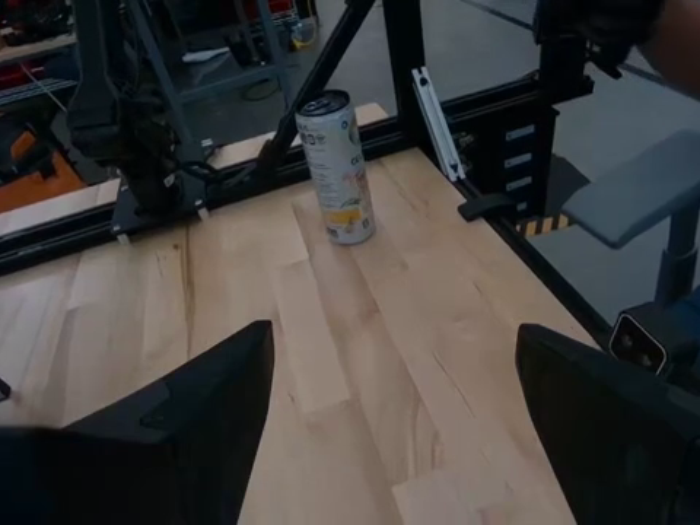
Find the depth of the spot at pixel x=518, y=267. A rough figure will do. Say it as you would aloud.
Forty-six centimetres.
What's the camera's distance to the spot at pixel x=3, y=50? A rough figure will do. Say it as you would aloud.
Two hundred thirty-six centimetres.
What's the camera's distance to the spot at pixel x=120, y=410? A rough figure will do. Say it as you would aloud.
Six centimetres.
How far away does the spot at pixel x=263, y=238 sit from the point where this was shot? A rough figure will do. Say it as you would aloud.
Fifty-eight centimetres.
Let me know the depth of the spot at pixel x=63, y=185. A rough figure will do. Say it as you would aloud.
Two hundred twenty-four centimetres.
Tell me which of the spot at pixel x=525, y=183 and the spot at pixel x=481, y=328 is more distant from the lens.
The spot at pixel x=525, y=183.
